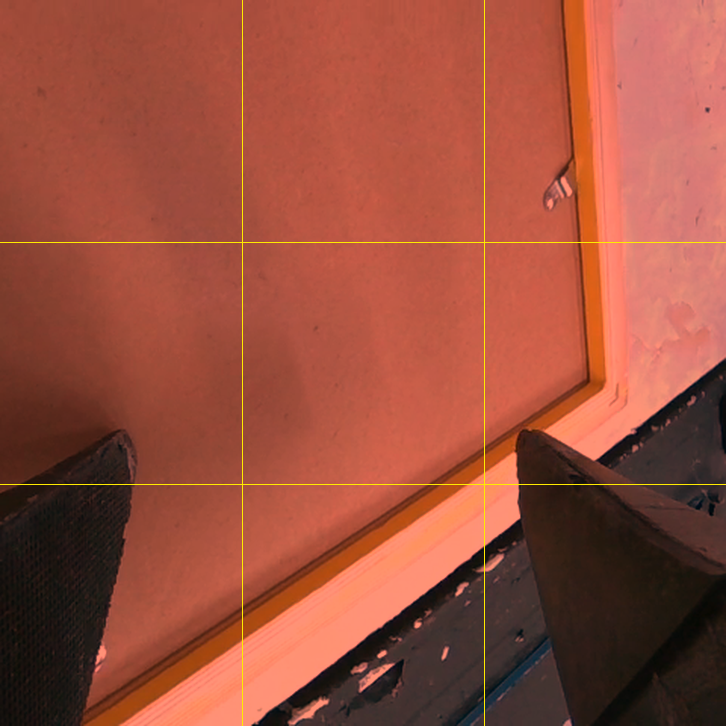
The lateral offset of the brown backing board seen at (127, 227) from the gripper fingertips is 2 inches to the left.
